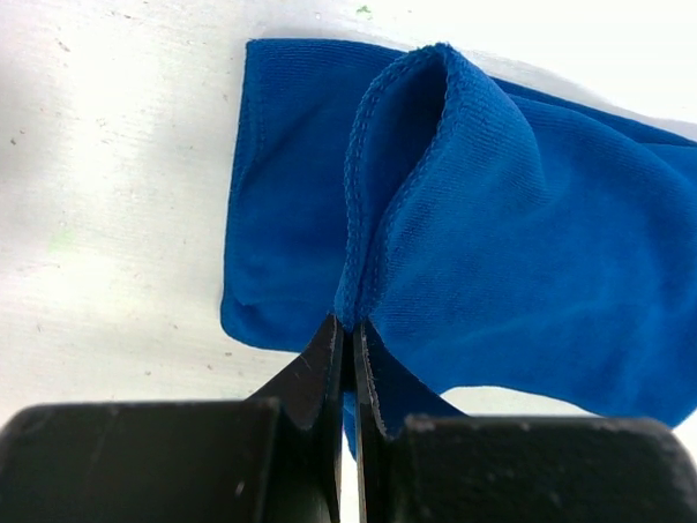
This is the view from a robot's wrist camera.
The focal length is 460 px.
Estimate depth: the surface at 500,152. 180 mm
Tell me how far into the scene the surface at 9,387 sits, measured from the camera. 267 mm
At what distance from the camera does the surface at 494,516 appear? 29 mm
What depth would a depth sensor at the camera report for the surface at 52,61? 181 mm
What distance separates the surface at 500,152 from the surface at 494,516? 170 mm
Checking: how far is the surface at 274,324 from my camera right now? 248 mm
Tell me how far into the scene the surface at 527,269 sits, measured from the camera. 237 mm
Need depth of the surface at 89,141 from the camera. 197 mm
